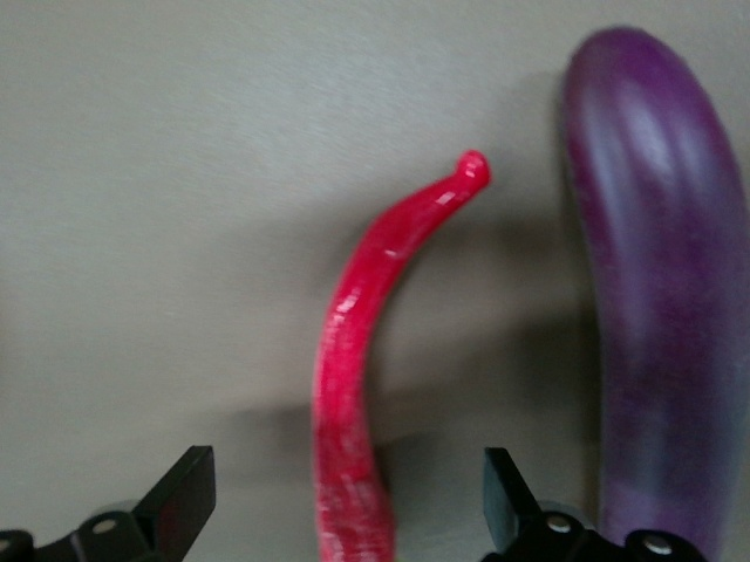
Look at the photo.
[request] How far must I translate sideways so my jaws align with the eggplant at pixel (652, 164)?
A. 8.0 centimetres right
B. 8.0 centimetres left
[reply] A
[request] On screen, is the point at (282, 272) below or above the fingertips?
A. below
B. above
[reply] B
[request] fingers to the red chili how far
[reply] 2.2 centimetres.
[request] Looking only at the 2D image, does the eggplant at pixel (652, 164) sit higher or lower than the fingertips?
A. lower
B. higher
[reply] B
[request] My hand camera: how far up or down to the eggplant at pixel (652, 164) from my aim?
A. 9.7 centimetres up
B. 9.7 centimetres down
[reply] A
